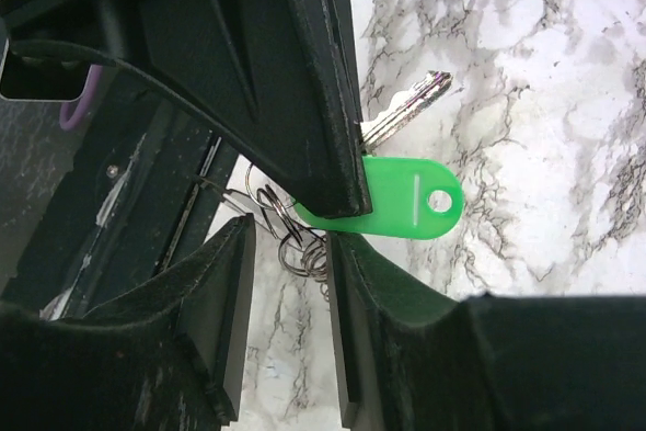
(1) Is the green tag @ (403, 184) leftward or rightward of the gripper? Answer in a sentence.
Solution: It's right for the green tag @ (403, 184).
